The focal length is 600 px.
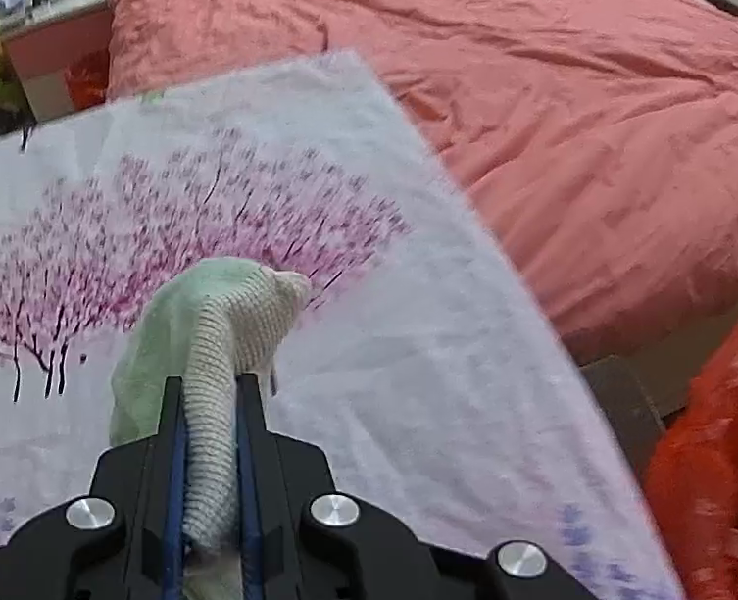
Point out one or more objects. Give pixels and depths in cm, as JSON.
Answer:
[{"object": "table cloth", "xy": [411, 391], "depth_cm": 22.9}]

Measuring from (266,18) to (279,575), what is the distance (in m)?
1.336

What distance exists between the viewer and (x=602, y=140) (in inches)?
30.08

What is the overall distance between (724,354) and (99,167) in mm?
377

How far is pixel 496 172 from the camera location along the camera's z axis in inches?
29.02

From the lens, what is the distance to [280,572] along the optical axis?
6.9 centimetres

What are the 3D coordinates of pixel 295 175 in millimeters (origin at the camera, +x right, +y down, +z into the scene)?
(-41, -70, 335)

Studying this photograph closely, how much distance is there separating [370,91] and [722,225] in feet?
1.632

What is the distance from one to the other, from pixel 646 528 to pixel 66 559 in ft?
0.605

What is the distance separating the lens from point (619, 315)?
601mm

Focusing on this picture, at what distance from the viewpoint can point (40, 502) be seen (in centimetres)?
19.7

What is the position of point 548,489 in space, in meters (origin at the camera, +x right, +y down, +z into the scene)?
(0.064, 0.064, 0.195)

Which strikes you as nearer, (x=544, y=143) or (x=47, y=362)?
(x=47, y=362)

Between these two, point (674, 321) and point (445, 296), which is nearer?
point (445, 296)

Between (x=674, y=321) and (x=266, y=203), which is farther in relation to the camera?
(x=674, y=321)

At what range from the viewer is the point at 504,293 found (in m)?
0.259

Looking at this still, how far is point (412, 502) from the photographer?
0.198m

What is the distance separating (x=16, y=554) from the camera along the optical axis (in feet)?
0.194
